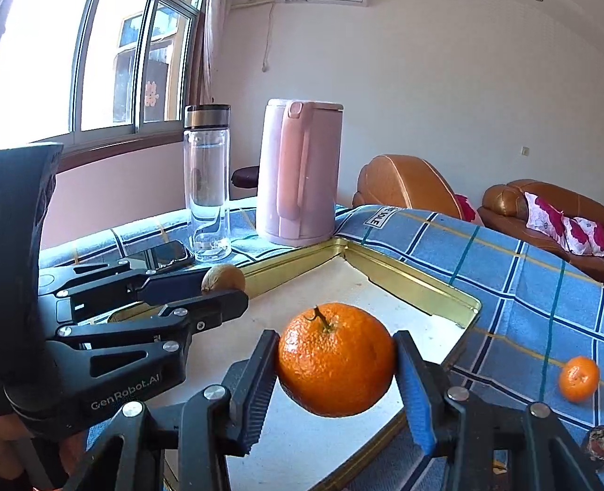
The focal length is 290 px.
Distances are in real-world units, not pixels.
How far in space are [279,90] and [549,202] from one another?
104.70 inches

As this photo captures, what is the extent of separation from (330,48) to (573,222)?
261.3 centimetres

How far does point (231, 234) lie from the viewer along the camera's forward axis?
18.96 inches

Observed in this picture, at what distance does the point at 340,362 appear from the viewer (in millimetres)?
89

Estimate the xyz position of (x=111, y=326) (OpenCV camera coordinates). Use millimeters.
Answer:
(-87, 34, 106)

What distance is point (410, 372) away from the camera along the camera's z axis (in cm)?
8.4

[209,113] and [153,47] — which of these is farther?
[153,47]

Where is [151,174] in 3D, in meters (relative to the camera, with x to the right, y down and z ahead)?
(-0.913, -0.432, 1.535)

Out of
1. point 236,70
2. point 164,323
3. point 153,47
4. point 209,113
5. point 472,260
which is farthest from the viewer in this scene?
point 236,70

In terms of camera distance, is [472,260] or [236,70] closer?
[472,260]

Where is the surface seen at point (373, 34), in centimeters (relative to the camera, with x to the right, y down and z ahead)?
(54.4, -182.0, 192.0)

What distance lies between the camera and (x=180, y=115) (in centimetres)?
190.2

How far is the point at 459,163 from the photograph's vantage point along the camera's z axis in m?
2.250

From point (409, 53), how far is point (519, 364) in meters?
2.572

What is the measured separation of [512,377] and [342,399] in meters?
0.228

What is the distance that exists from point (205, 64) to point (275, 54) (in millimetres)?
631

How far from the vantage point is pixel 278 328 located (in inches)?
10.36

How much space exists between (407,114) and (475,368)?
2.428 m

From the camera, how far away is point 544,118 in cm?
188.2

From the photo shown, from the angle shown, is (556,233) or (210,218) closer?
(210,218)

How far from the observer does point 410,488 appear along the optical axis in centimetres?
12.1

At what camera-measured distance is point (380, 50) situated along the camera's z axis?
1.976m

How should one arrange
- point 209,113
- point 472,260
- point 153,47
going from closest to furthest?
point 209,113
point 472,260
point 153,47
